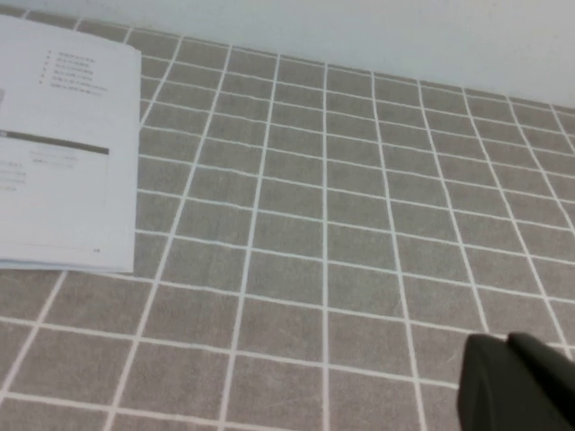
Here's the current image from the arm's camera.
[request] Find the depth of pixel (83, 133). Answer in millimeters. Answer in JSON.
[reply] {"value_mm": 389}
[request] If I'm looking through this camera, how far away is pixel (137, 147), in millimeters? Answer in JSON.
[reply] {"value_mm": 396}
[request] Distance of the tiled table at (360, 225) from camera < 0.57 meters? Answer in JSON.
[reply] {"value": true}
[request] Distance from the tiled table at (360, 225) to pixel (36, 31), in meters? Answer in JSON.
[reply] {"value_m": 0.334}
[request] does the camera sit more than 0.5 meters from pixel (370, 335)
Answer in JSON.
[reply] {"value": false}
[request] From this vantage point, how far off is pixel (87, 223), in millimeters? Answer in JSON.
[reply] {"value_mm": 326}
